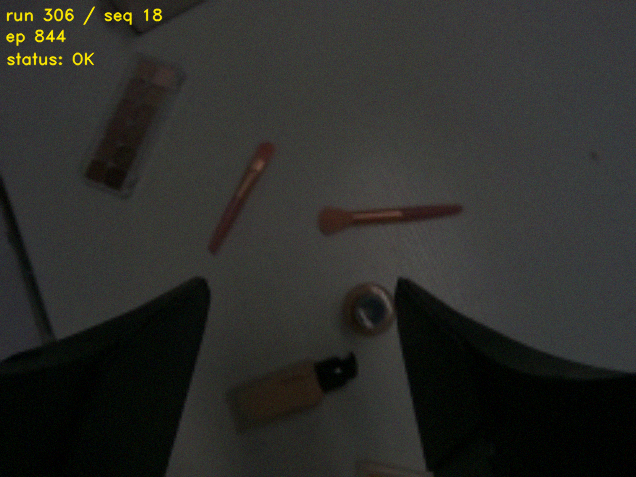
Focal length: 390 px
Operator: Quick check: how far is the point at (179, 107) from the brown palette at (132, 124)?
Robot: About 4.6 centimetres.
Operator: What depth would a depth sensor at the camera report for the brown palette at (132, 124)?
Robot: About 35.8 centimetres.
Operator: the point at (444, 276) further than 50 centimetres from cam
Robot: No.
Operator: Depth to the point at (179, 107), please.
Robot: About 35.9 centimetres.
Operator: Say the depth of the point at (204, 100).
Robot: About 35.7 centimetres.
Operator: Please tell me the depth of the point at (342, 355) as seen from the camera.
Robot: About 31.2 centimetres.
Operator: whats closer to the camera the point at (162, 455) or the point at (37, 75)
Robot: The point at (162, 455).
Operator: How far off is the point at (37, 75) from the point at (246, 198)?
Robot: About 25.4 centimetres.
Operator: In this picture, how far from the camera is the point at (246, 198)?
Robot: About 33.7 centimetres.
